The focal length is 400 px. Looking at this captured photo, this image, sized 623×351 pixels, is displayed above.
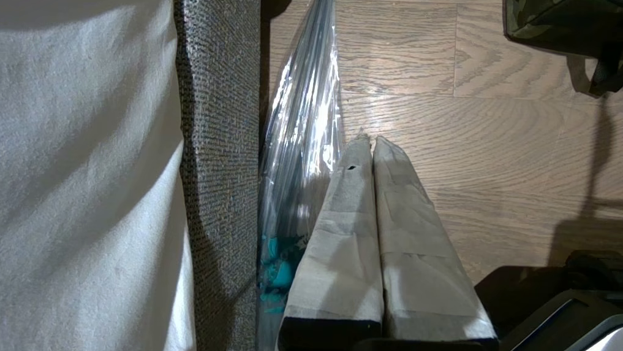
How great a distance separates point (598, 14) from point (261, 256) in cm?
47.0

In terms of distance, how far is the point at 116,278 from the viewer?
0.176m

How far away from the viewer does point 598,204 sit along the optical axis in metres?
0.536

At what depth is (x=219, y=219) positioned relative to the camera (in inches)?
12.33

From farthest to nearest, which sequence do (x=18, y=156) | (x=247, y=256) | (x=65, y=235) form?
(x=247, y=256) → (x=65, y=235) → (x=18, y=156)

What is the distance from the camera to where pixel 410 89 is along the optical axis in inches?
21.63

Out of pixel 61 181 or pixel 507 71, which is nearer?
pixel 61 181

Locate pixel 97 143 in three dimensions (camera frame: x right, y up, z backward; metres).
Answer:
(-0.086, 0.013, -0.162)

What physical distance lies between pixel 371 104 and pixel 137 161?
1.345 feet

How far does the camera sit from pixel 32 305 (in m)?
0.136

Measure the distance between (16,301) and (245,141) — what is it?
0.271 meters

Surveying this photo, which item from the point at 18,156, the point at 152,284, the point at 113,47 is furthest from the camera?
the point at 152,284

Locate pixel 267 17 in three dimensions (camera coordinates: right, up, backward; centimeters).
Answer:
(-6.3, 22.5, -56.3)

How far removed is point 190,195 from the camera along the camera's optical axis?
267 millimetres

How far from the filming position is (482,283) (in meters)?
0.559

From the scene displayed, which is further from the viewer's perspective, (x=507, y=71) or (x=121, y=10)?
(x=507, y=71)

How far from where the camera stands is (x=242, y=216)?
386mm

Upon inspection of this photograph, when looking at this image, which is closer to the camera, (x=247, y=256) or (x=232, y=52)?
(x=232, y=52)

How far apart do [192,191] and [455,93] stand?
414 millimetres

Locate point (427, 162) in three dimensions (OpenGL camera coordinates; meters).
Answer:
(0.165, 0.019, -0.553)

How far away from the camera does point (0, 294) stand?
12.5 cm

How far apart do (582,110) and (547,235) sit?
0.599 feet

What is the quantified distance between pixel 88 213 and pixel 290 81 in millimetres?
401
